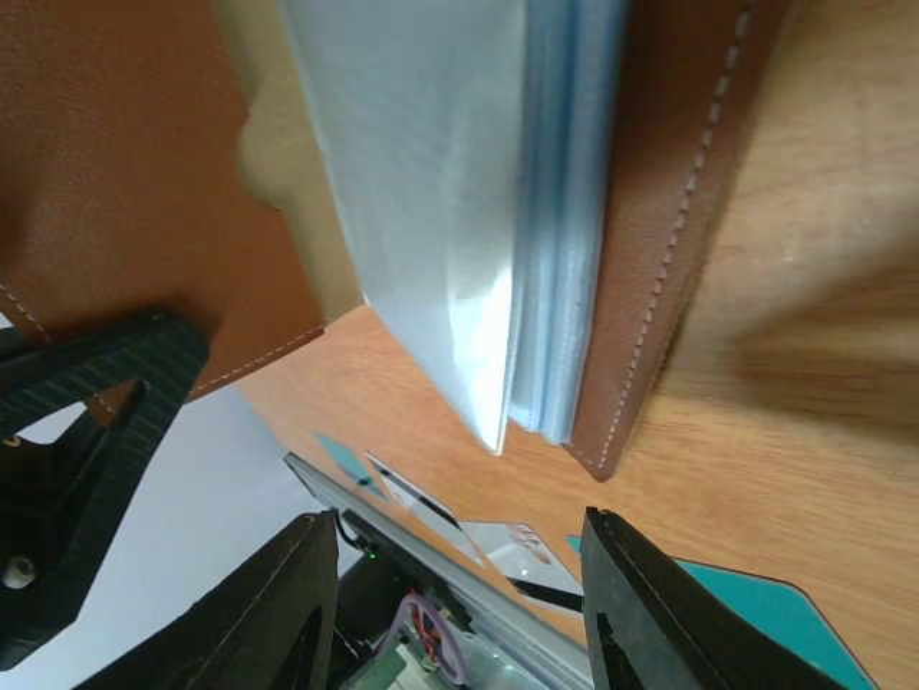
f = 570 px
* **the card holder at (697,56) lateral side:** right
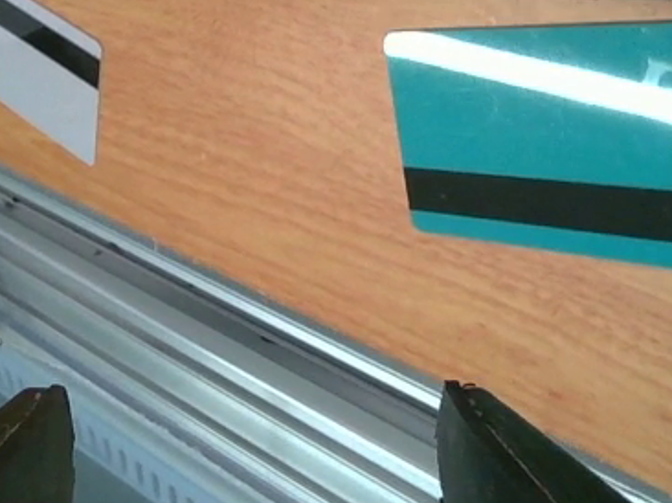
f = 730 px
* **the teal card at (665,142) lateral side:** right
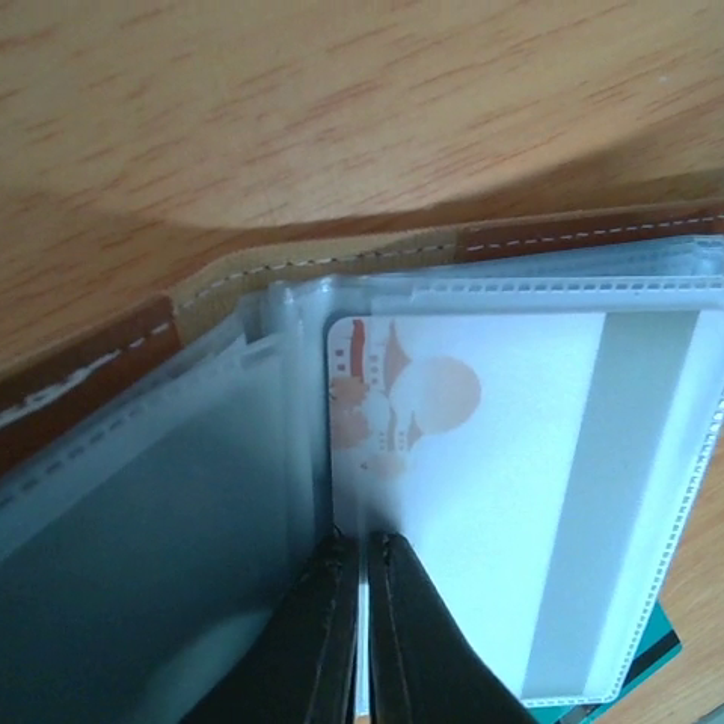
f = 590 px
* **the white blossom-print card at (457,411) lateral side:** right
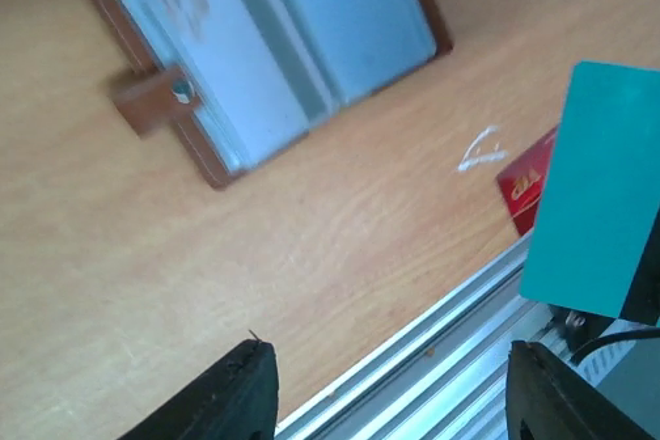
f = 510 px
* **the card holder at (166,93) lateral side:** left
